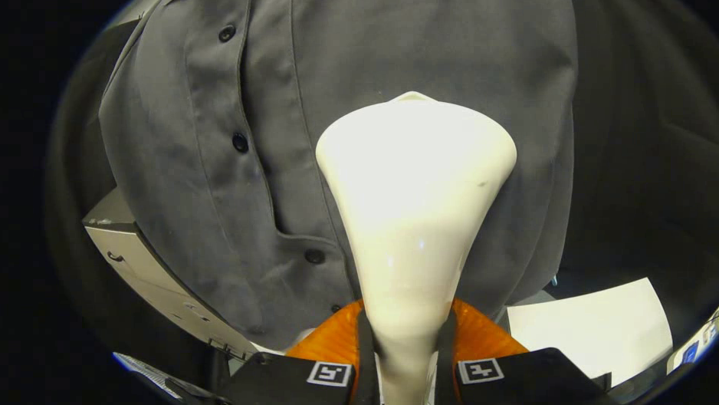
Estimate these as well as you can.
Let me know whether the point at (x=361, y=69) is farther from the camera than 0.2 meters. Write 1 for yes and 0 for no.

0

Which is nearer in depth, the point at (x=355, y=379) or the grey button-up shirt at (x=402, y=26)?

The point at (x=355, y=379)

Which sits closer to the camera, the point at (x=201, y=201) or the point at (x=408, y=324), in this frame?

The point at (x=408, y=324)

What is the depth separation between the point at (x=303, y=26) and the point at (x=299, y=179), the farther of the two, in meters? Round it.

~0.05 meters

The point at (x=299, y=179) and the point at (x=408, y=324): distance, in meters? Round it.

~0.12 meters

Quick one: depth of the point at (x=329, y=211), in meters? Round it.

~0.17 meters

